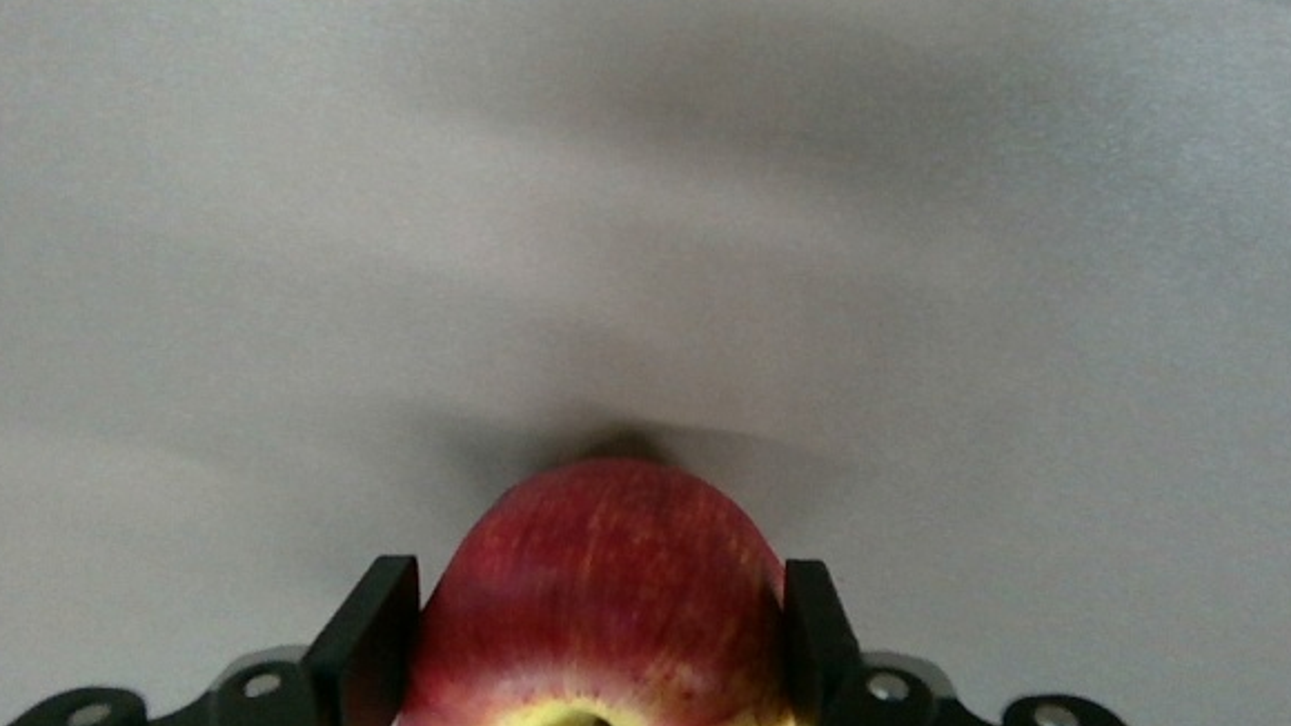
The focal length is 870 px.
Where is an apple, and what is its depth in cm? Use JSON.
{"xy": [597, 655], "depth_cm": 13.2}
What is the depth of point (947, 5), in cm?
15.8
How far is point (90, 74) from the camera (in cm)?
16.8
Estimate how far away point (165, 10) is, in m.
0.163
